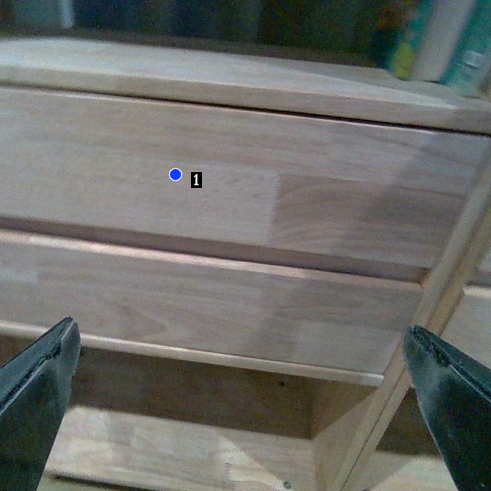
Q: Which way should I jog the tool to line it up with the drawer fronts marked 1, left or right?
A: Left
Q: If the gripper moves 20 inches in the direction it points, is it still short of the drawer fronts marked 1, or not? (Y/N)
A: N
